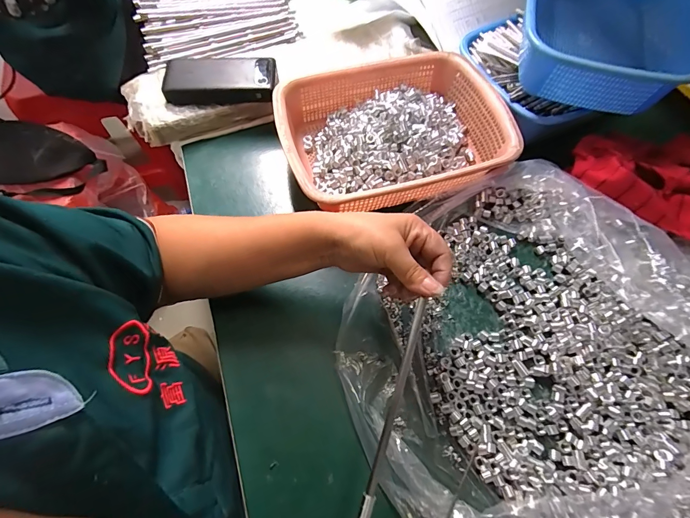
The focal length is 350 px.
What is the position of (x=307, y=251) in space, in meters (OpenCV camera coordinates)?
(-0.037, -0.007, 0.345)

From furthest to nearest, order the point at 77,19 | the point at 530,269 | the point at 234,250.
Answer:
the point at 77,19 → the point at 530,269 → the point at 234,250

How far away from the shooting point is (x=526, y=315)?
1.367 feet

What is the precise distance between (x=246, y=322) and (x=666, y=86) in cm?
55.0

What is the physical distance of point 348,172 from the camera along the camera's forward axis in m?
0.480

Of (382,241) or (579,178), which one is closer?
(382,241)

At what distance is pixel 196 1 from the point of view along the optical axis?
0.560m

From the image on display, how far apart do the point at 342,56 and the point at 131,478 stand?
60.2 centimetres

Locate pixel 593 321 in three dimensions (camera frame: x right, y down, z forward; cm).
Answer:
(28.8, 7.3, 41.0)

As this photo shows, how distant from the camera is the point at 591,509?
0.324 meters

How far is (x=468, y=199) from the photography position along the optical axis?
47.6cm

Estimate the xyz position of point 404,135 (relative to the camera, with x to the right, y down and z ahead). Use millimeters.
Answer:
(79, -164, 471)

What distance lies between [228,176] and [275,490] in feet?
1.264

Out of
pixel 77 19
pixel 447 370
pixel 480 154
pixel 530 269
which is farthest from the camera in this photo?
pixel 77 19

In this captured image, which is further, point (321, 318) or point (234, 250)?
point (321, 318)

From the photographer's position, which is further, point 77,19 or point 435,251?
point 77,19

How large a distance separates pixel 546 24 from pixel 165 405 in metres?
0.643

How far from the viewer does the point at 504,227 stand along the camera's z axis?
466mm

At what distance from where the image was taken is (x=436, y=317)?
41.5cm

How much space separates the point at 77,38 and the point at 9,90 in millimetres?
222

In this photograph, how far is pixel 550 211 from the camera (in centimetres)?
46.1

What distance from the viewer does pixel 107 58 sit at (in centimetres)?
86.1

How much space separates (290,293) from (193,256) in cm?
12.4
